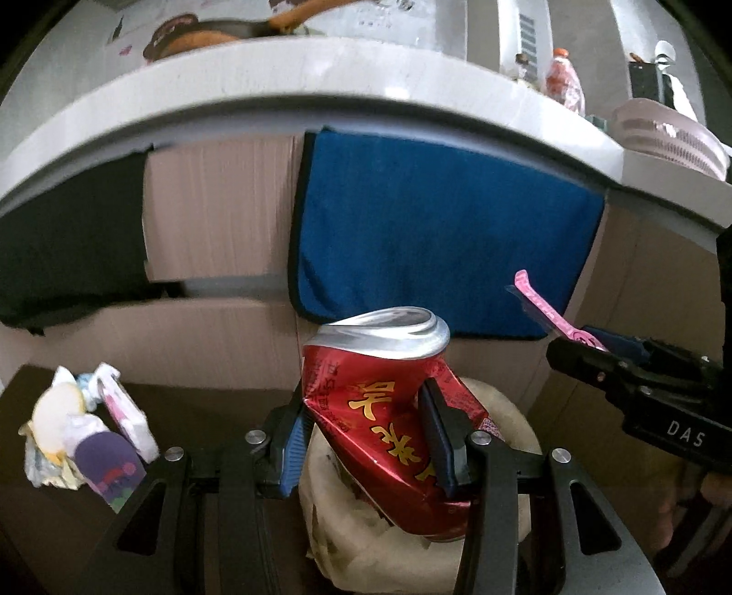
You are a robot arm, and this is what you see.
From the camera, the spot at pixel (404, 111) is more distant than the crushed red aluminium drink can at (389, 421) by 8.5 cm.
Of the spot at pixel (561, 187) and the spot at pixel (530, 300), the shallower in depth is the spot at pixel (530, 300).
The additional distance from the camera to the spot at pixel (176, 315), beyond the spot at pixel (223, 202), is 4.2 cm.
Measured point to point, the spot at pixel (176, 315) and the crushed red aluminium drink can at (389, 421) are 25.6 cm apart.
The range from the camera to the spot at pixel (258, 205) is 21.2 cm.
